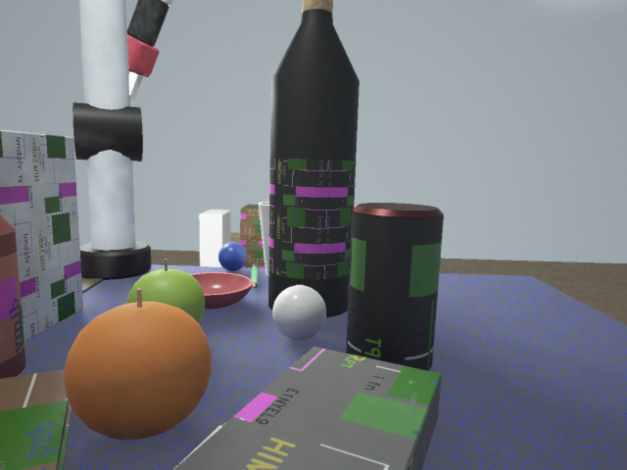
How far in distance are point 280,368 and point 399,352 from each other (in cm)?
8.8

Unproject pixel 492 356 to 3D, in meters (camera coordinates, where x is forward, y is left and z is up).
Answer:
(0.358, -0.146, -0.099)

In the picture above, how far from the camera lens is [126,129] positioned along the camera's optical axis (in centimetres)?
53.9

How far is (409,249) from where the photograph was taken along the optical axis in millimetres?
295

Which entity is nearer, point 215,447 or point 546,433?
point 215,447

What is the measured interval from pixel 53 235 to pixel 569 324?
497mm

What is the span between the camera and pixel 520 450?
24.0 centimetres

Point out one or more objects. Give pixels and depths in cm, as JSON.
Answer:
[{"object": "bottle", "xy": [313, 162], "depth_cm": 40.9}, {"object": "can", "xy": [394, 282], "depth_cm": 29.9}, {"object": "ball", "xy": [299, 312], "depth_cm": 35.9}]

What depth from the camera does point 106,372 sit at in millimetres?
211

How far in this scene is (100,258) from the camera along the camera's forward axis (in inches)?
21.30

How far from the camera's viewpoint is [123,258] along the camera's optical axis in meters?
0.55

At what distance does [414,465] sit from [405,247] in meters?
0.14

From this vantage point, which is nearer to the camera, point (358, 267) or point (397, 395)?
point (397, 395)

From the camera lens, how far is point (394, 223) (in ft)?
0.96

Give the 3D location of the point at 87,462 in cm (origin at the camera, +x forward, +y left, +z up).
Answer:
(22.1, 11.3, -11.4)

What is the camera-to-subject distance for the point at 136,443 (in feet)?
0.78

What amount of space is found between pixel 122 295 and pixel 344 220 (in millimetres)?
262

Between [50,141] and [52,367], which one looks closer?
[52,367]
